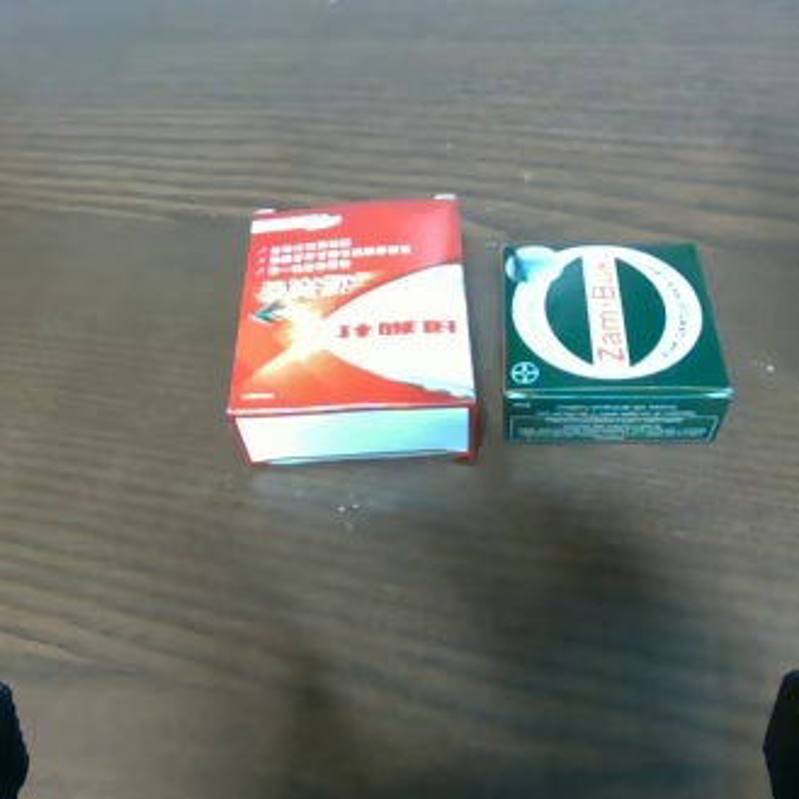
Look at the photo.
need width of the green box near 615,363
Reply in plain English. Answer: Maybe 6.0 centimeters.
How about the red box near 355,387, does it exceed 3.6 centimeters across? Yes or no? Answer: yes
